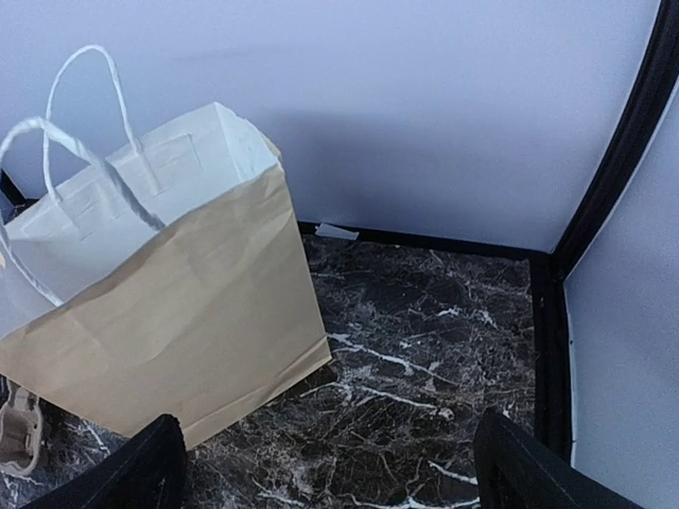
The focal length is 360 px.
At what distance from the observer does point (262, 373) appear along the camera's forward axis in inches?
12.57

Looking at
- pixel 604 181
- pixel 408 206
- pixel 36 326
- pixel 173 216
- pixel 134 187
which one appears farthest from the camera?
pixel 408 206

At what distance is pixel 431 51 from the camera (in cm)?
30.2

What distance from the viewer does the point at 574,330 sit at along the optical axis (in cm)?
41.1

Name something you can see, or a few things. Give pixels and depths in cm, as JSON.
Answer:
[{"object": "bag", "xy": [170, 318], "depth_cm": 20.6}]

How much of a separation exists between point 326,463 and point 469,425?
155mm

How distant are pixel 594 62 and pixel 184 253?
39.0 centimetres

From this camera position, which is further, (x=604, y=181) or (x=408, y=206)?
(x=408, y=206)

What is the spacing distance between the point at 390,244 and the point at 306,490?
32.8 cm

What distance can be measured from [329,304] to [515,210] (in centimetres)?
26.9

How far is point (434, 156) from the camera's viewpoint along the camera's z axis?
0.400 meters

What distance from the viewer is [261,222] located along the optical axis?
8.15 inches

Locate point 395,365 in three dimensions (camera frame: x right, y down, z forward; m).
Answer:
(0.073, 0.122, 0.389)

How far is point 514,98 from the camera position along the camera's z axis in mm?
315

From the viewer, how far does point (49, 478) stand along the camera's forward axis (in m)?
0.314

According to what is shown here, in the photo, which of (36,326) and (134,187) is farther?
(134,187)

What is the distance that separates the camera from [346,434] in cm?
34.7

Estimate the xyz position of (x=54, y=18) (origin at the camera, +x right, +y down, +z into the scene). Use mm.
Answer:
(-370, -319, 319)
